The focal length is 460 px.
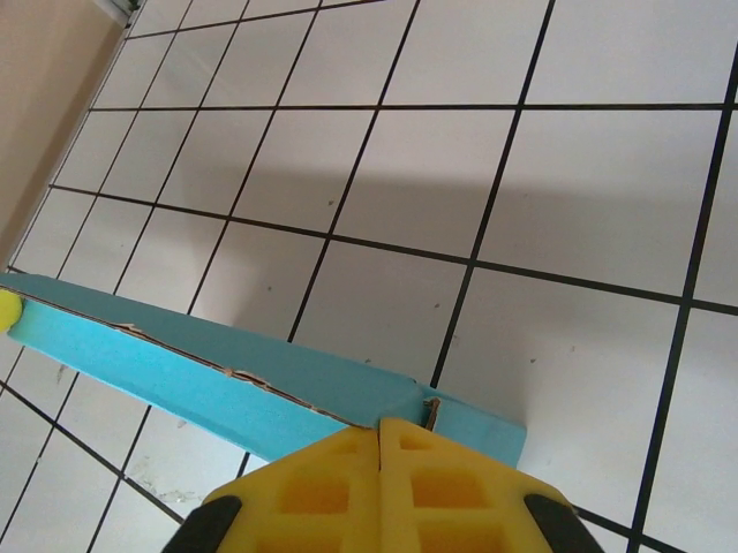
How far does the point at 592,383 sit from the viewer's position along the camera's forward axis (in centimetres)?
20.5

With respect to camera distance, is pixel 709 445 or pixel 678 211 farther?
pixel 678 211

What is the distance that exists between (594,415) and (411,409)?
0.448ft

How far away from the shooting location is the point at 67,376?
0.384 metres

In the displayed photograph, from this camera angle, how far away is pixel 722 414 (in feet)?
0.592

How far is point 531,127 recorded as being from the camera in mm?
260

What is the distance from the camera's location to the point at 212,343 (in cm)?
13.4

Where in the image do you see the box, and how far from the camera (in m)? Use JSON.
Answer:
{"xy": [209, 369], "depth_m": 0.120}

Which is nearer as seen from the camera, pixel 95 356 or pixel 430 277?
pixel 95 356

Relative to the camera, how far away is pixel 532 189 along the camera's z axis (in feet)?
0.813

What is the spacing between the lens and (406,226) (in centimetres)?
27.8

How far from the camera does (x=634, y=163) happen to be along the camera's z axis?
0.227 m

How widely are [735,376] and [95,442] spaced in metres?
0.398

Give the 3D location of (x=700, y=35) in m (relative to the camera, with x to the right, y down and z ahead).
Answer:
(0.171, -0.127, 0.233)

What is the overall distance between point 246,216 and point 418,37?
18.1cm

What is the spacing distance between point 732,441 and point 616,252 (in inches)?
3.54

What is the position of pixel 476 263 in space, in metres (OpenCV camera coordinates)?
(0.059, -0.010, 0.249)

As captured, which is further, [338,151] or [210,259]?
[210,259]
